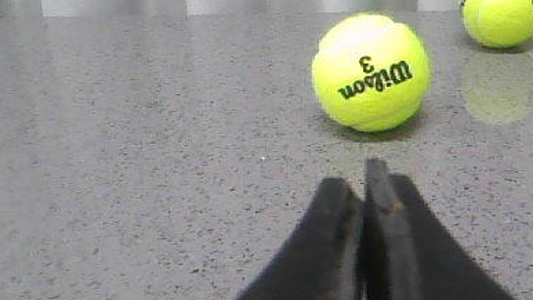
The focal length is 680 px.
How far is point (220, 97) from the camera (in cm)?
44.6
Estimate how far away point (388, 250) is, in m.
0.087
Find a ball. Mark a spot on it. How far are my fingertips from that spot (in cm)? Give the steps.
Where the fingertips would meet: pixel (358, 262), depth ≈ 11.6 cm
Ball: pixel (370, 69), depth ≈ 35.8 cm
Ahead = object depth − fingertip depth = 35.8 − 11.6 = 24.2 cm
Right of the fingertips ≈ 0.5 cm
Down from the fingertips ≈ -3.3 cm
Total distance = √(ahead² + right² + down²) = √(24.2² + 0.5² + (-3.3)²) = 24.4 cm
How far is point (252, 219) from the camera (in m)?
0.306
